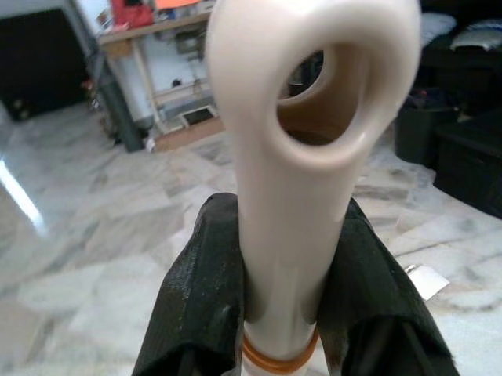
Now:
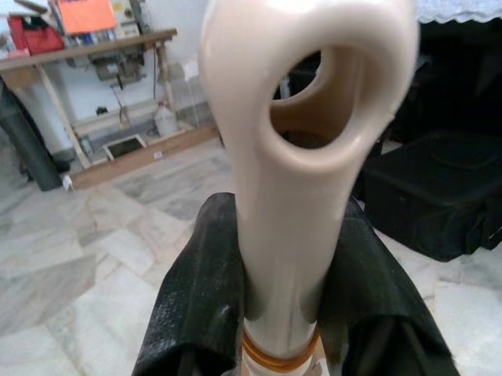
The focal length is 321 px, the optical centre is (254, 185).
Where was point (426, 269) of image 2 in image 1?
[498, 231]
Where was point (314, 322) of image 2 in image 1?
on the gripper
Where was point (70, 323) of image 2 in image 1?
[168, 254]
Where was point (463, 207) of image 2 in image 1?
out of view
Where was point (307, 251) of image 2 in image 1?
on the gripper
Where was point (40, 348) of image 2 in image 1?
[147, 270]
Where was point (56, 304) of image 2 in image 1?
[155, 239]
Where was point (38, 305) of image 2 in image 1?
[139, 239]
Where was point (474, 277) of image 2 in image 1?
out of view
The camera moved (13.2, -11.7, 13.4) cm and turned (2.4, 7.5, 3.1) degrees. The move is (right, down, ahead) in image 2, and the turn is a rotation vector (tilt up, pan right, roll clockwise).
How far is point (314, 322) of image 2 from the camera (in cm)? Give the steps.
In image 1: it moves with the camera, so can't triangulate
Estimated depth ≈ 8.1 cm
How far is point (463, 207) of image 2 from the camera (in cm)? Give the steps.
In image 1: out of view, so can't triangulate
Estimated depth ≈ 92.2 cm
